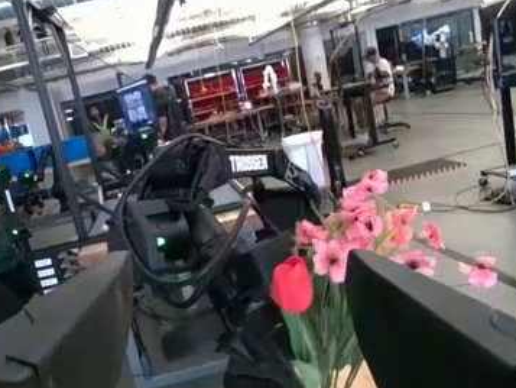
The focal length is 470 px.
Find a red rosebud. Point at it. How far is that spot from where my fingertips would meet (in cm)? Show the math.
Where the fingertips would meet: at (234, 274), depth ≈ 10.9 cm
Red rosebud: at (292, 285), depth ≈ 43.0 cm
Forward = object depth - fingertip depth = 43.0 - 10.9 = 32.1 cm
Right of the fingertips ≈ 8.4 cm
Down from the fingertips ≈ 6.5 cm
Straight-line distance = √(forward² + right² + down²) = √(32.1² + 8.4² + 6.5²) = 33.8 cm
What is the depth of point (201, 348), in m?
2.107
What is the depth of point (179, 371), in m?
1.968
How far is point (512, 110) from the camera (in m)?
3.518
